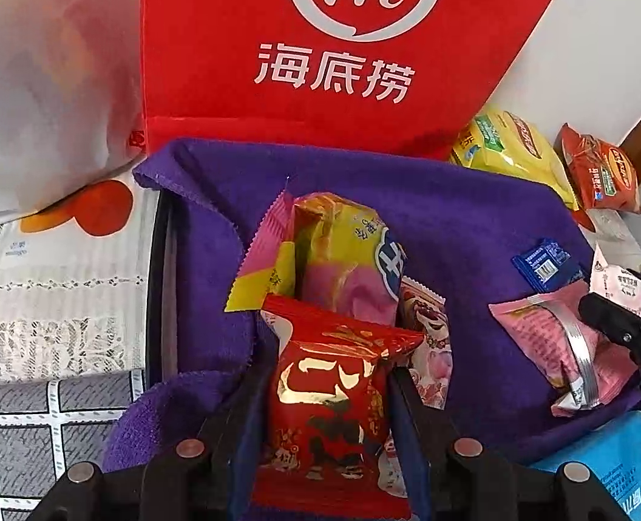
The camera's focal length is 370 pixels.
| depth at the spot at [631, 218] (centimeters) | 49 |
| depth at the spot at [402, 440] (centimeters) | 9 |
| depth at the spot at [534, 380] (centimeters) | 21 |
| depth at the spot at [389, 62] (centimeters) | 20 |
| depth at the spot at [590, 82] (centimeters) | 35 |
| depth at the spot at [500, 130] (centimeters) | 31 |
